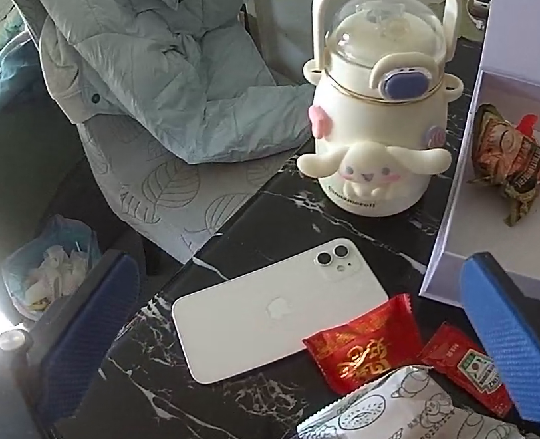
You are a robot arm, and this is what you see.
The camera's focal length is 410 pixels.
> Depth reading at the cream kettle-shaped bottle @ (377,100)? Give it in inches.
Close to 9.2 inches.
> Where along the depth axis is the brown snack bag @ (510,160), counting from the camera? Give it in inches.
11.6 inches, roughly.
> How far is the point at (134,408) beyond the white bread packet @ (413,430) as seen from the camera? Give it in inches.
The point at (134,408) is farther by 2.6 inches.
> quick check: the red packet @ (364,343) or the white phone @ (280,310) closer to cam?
It's the red packet.
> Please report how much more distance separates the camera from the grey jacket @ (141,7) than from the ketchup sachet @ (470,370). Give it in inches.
Just about 16.9 inches.
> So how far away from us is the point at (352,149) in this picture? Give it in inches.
Close to 10.0 inches.
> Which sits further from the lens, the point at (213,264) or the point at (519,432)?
The point at (213,264).
